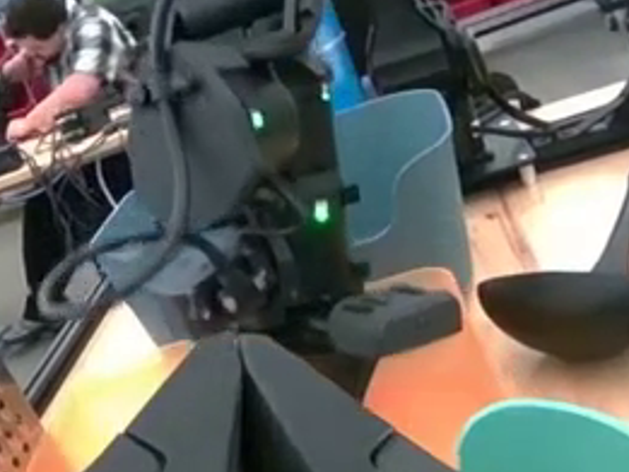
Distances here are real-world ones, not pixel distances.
How far apart, point to point, are the point at [531, 229] and the point at [586, 189]?
Answer:
0.073m
How much more depth does the point at [531, 229] have than the point at [403, 295]?
Answer:
0.271m
Camera distance of the point at [198, 299]?
Answer:
0.373m
Estimate the distance between the camera and the point at [394, 391].
Answer:
0.489m
Give the 3D distance separating the point at [594, 461] and the point at [198, 299].
Answer:
0.188m
Give me the depth of the point at [594, 461].
Answer:
0.252m
How far does the camera sit from the point at [174, 78]?
Answer:
0.338m
